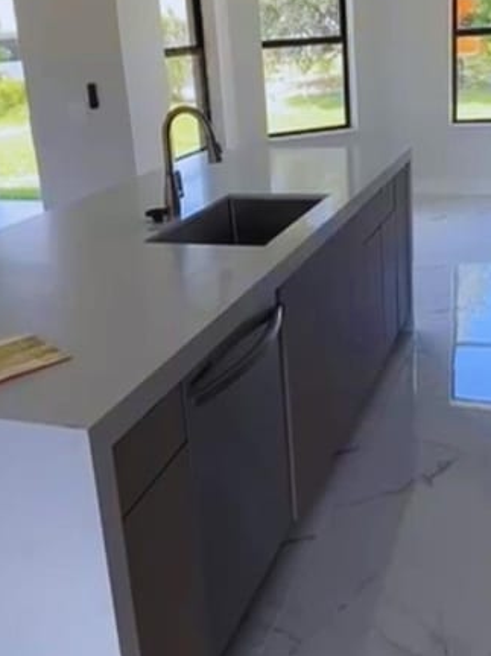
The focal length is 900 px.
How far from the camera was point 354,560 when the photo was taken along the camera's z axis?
8.18 feet

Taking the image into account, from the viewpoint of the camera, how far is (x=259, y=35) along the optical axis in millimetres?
7115

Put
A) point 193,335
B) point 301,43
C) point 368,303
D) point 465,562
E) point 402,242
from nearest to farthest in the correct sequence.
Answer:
point 193,335 < point 465,562 < point 368,303 < point 402,242 < point 301,43

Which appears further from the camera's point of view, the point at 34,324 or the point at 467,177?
the point at 467,177

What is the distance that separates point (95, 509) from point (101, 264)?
105 cm

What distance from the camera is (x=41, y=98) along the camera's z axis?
227 inches

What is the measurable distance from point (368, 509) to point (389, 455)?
38 cm

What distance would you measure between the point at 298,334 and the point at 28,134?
4092 millimetres

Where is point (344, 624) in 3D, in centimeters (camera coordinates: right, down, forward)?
(25, 75, 223)

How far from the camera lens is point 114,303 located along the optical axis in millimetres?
1959

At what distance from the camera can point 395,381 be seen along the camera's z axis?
372 cm

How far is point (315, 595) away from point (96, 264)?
3.43 feet

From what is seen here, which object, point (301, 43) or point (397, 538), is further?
point (301, 43)

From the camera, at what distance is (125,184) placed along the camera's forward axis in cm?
356

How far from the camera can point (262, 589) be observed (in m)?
2.38

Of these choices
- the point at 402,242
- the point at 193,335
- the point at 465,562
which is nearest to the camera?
the point at 193,335

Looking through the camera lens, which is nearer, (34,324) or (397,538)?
(34,324)

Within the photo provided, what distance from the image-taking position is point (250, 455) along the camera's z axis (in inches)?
82.8

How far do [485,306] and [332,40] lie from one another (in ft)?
12.1

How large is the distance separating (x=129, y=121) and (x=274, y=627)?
397 cm

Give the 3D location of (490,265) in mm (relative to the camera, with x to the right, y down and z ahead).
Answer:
(1477, -372, 5393)

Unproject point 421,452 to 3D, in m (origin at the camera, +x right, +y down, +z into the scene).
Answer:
(0.62, 0.44, 3.10)

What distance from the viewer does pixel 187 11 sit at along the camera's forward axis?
22.2ft
